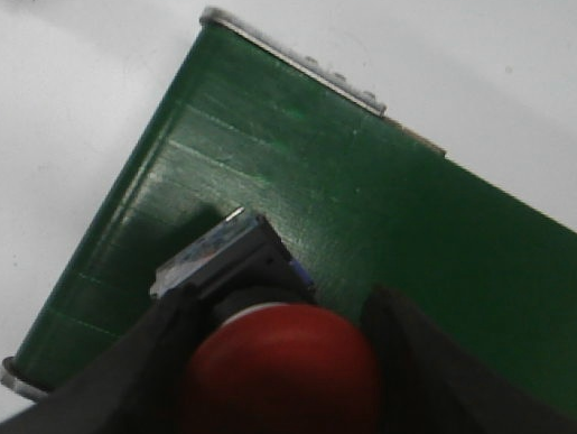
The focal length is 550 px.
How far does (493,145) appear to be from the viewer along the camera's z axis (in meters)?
0.312

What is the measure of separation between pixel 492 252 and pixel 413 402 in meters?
0.156

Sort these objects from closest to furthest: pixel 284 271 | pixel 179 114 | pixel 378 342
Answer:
pixel 378 342, pixel 284 271, pixel 179 114

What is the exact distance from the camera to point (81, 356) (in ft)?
0.648

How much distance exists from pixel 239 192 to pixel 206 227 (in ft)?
0.059

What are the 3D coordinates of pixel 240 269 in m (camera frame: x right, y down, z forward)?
(-0.012, 0.014, 0.142)

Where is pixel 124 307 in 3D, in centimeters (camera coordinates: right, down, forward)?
(-6.0, 3.3, 20.1)

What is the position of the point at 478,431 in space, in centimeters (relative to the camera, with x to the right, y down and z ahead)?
(2.4, 2.7, 7.2)

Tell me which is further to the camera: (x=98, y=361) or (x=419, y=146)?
(x=419, y=146)

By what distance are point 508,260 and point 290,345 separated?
0.166 m

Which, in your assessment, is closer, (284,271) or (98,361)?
(98,361)

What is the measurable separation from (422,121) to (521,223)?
0.288ft

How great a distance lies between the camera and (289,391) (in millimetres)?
99

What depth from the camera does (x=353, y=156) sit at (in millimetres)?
221

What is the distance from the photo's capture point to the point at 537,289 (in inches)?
9.48

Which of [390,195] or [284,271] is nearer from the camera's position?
[284,271]

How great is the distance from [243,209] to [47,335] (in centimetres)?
8.3

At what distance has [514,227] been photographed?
238 mm

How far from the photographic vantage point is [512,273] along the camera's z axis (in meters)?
0.238

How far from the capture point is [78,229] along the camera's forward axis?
0.859 ft

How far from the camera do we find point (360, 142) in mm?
221

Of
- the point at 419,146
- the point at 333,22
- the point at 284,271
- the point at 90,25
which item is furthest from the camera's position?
the point at 333,22

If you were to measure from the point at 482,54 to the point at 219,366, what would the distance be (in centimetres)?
27.0
